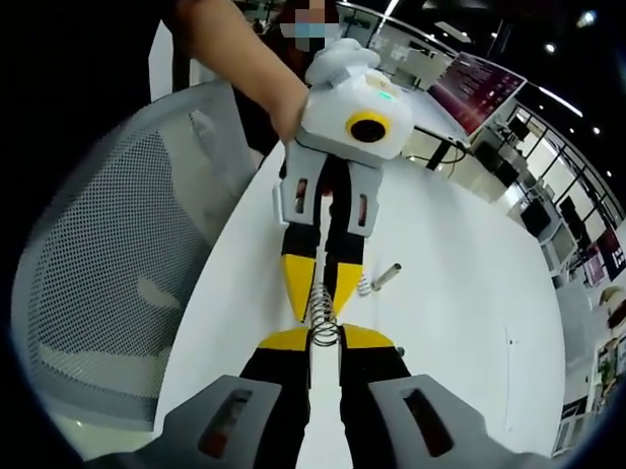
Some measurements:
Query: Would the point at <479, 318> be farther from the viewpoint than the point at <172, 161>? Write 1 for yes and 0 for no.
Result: 1
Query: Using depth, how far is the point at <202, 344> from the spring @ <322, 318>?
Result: Estimated: 15.2 centimeters.
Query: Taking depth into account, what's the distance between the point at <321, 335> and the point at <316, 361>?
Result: I'd say 11.9 centimeters.
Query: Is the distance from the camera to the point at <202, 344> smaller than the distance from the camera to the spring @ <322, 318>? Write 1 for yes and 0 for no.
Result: 0
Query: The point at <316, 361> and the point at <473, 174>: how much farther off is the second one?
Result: by 272.1 centimeters
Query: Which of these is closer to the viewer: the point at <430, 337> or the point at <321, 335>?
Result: Looks like the point at <321, 335>.
